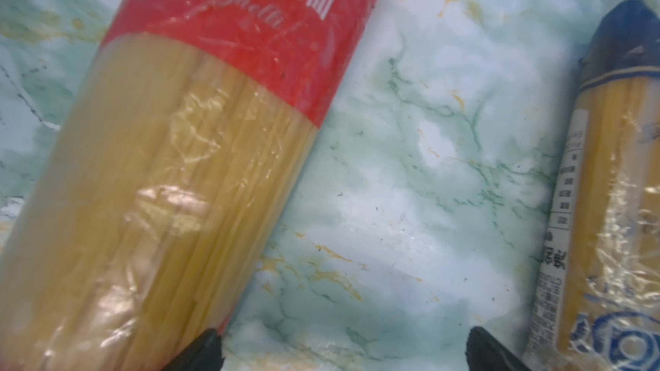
remaining stroke from the jaw tips to the spaghetti bag located at (153,207) - 0.007 meters
TCP aim correction toward the spaghetti bag located at (153,207) - 0.057 meters to the left, 0.049 meters up
